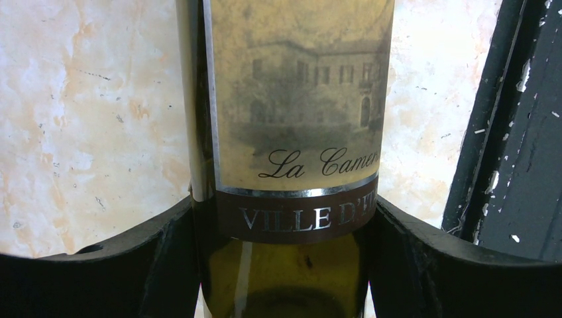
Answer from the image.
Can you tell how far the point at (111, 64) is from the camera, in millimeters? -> 185
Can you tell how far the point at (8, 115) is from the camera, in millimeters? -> 196
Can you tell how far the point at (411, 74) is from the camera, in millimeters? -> 171
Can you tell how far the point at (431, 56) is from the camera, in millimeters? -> 169
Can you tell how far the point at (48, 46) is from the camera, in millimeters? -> 187
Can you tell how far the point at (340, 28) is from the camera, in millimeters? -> 72
